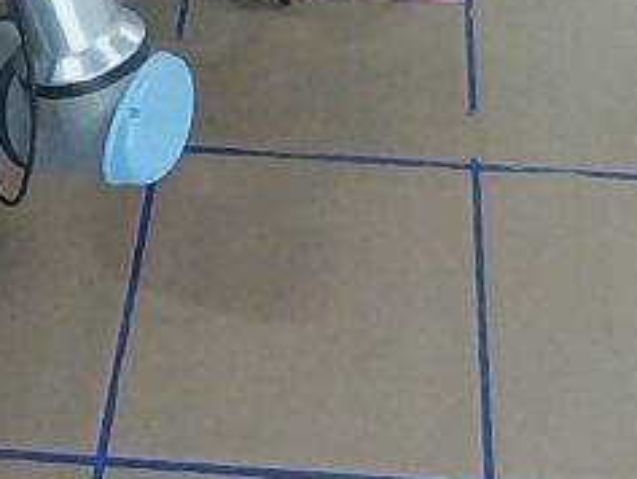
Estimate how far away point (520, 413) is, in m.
1.053
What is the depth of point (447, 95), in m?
1.302
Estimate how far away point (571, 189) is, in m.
1.216
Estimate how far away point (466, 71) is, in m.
1.326
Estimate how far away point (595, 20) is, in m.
1.388
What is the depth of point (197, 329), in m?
1.108
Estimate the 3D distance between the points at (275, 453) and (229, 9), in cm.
64.6
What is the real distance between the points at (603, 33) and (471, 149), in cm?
28.3
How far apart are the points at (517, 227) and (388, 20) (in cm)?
37.0
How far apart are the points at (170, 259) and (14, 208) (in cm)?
20.8
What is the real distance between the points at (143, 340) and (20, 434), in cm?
16.3
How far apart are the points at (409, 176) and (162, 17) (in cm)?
42.1
